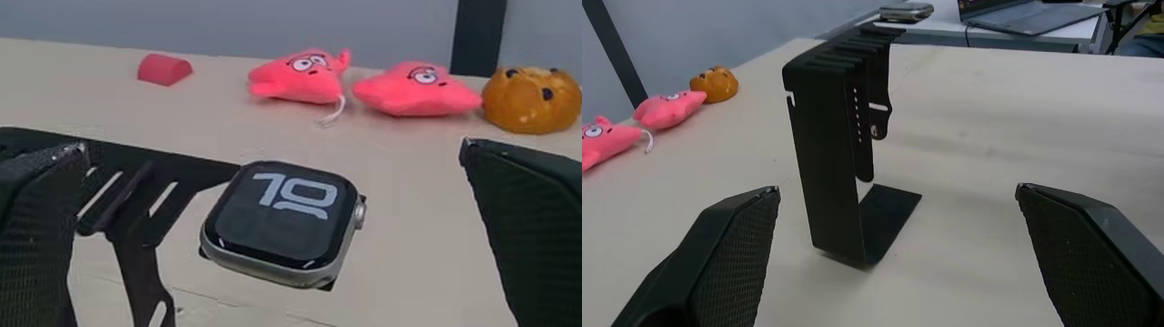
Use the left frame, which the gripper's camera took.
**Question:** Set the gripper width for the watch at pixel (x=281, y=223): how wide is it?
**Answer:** around 0.035 m

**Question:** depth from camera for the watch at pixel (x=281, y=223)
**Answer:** around 0.139 m

